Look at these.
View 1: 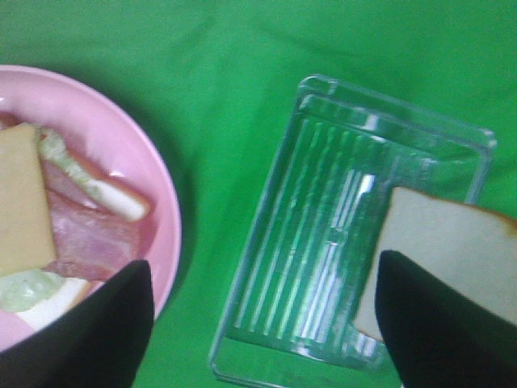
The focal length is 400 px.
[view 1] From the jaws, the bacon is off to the left as seen in the photo.
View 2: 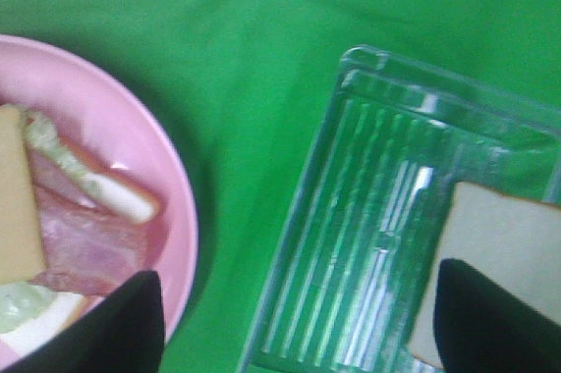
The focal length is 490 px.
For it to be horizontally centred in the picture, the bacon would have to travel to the right.
